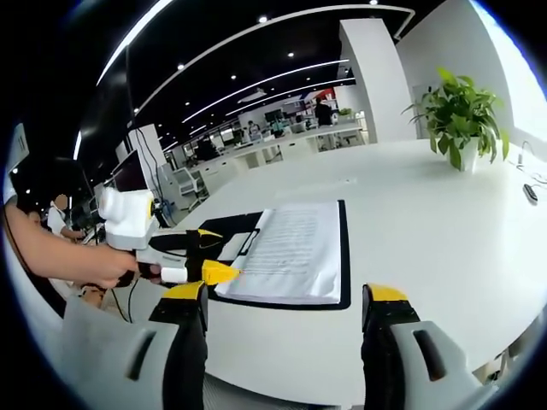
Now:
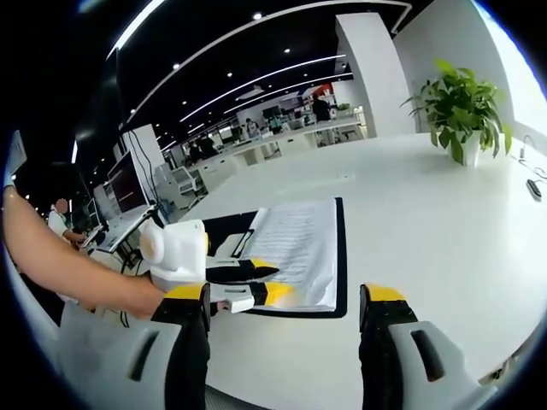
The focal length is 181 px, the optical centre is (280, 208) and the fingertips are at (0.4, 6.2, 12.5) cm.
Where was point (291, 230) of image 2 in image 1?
[295, 229]
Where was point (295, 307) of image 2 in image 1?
[300, 299]
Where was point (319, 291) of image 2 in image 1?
[323, 285]
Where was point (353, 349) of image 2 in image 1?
[355, 345]
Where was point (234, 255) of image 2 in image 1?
[241, 253]
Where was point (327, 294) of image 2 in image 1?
[332, 287]
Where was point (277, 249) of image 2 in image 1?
[282, 247]
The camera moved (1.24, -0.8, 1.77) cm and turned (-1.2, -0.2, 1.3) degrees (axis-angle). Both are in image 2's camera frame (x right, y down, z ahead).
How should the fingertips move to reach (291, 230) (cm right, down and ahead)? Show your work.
In image 1: (295, 229)
Lens distortion: small
Corrected for the turn = (295, 229) rotated by (1.2, 0.2, -1.3) degrees = (296, 225)
Shift in x = 296 - 291 = 5 px, too small to triangulate
Depth ~ 38.1 cm
Right of the camera ~ 2.2 cm
Down from the camera ~ 4.5 cm
Offset = (right, down, depth) - fingertips = (2.2, 4.5, 38.1) - (0.4, 6.2, 12.5) = (1.8, -1.7, 25.6) cm
Is that point where the fingertips would close? no
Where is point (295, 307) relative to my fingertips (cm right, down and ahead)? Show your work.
In image 1: (300, 299)
Lens distortion: too large to triangulate
Depth ~ 21.6 cm
Right of the camera ~ 1.9 cm
Down from the camera ~ 13.2 cm
Offset = (right, down, depth) - fingertips = (1.9, 13.2, 21.6) - (0.4, 6.2, 12.5) = (1.5, 7.0, 9.1) cm
Is that point where the fingertips would close? no
